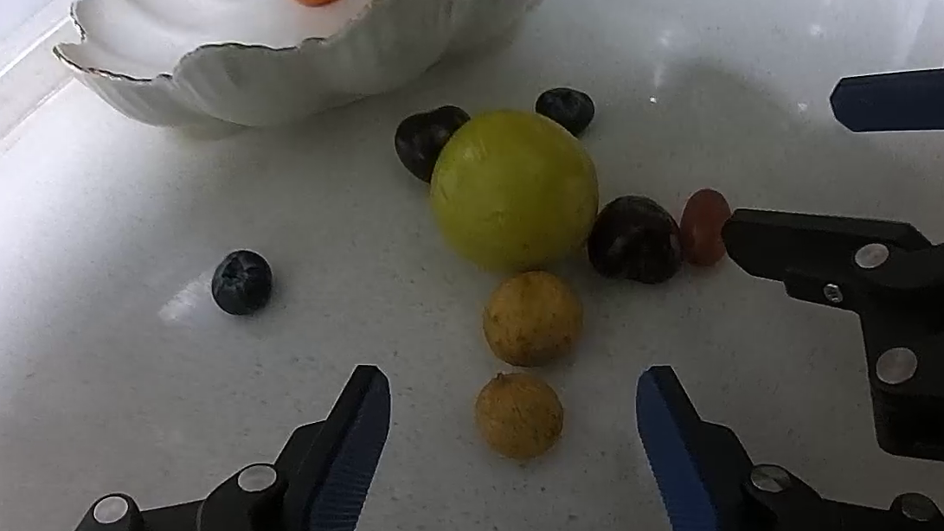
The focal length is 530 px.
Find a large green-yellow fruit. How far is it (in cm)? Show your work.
Pixel: (516, 196)
Edges: (430, 196), (596, 183)
Apparent size = sqrt((596 - 430)^2 + (196 - 183)^2) = 167 px
True size: about 4.7 cm
Distance = focal length * true size / apparent size = 530 * 4.7 / 167 = 14.9 cm
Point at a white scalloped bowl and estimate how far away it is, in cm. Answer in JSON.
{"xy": [198, 36], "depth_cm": 26.6}
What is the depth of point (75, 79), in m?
0.287
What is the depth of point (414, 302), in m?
0.166
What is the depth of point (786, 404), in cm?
13.7
